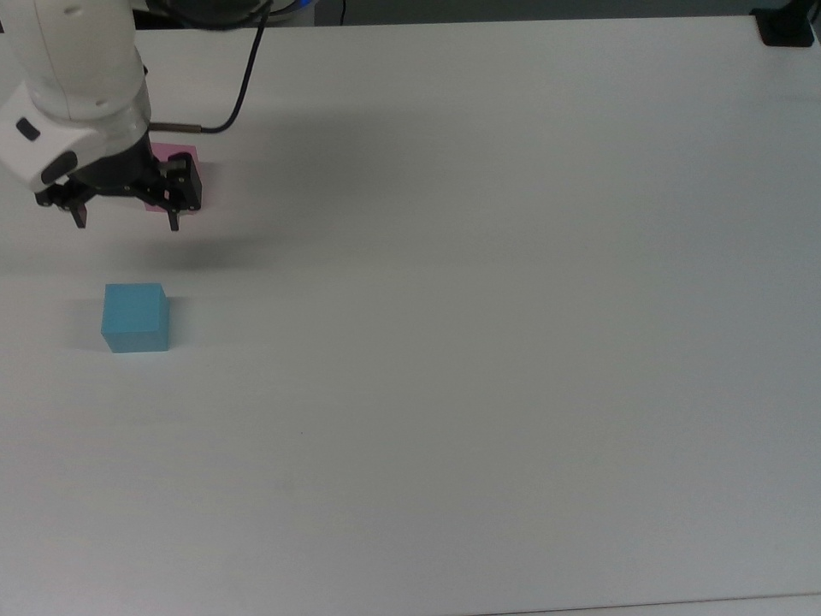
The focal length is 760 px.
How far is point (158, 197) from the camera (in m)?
0.71
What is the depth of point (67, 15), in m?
0.47
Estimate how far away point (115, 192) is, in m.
0.71
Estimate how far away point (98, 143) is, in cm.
58.0
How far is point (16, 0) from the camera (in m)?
0.47
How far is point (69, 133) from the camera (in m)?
0.57
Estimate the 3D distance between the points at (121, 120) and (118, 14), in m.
0.09
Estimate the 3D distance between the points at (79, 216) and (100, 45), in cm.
28.0
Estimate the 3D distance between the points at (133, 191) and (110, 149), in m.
0.10
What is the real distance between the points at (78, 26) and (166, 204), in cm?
25.9
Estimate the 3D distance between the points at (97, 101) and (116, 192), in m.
0.17
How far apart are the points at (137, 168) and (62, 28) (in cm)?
18.0
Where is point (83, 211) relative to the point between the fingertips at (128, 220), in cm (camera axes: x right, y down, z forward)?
-4.2, -0.7, -1.5
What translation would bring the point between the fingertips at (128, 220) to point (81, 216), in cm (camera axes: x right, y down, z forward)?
-4.2, -0.1, -1.9
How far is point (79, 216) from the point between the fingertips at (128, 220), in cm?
4.9
